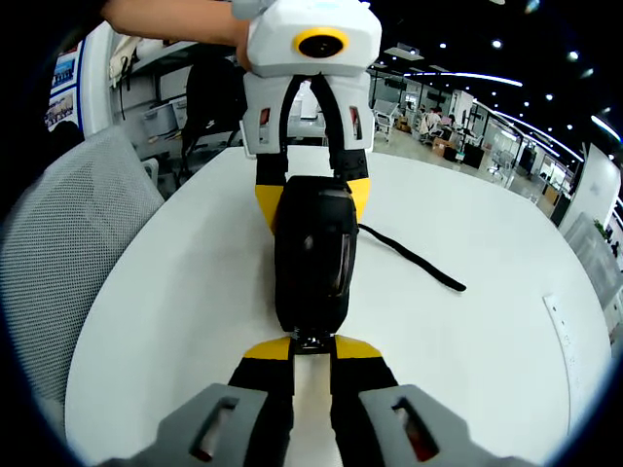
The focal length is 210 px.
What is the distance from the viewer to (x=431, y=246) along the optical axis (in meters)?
0.22

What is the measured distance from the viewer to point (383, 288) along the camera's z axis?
0.568 ft

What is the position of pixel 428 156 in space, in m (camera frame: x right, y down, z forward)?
(2.251, -1.665, 3.373)

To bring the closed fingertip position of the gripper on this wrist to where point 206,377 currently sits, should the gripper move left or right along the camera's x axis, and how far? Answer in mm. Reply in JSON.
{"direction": "left", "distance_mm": 77}

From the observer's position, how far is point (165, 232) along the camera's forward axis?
0.682 ft

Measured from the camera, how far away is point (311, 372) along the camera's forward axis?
0.384 feet

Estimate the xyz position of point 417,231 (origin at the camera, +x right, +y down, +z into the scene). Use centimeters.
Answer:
(13.1, -1.2, 24.0)

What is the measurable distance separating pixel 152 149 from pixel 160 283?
1457 mm

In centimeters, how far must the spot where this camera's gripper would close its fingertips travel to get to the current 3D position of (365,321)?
4.2

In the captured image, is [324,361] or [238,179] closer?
[324,361]

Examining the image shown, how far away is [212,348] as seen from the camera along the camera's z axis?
4.76 inches

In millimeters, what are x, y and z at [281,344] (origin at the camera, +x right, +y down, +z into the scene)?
(-17, 53, 94)

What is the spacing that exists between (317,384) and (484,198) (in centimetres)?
51.5

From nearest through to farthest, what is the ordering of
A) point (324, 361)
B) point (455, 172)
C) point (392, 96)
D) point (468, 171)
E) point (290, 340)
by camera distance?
point (290, 340), point (324, 361), point (455, 172), point (468, 171), point (392, 96)

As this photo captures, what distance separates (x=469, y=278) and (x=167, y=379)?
0.987ft

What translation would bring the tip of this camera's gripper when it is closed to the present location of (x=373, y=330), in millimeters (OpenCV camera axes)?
(41, 7, 17)

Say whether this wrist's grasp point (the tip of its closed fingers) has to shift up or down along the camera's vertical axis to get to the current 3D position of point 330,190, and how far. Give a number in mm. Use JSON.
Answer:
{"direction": "up", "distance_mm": 91}

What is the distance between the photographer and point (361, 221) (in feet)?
0.81

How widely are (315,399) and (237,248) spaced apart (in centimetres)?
15.5

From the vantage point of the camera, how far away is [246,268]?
181mm

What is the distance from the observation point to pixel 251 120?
0.12 m

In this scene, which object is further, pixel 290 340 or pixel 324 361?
pixel 324 361

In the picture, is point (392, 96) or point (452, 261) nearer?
point (452, 261)

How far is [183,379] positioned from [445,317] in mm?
217

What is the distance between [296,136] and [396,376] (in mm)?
1002

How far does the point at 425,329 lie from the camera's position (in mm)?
141

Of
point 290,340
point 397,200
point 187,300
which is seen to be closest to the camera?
point 290,340
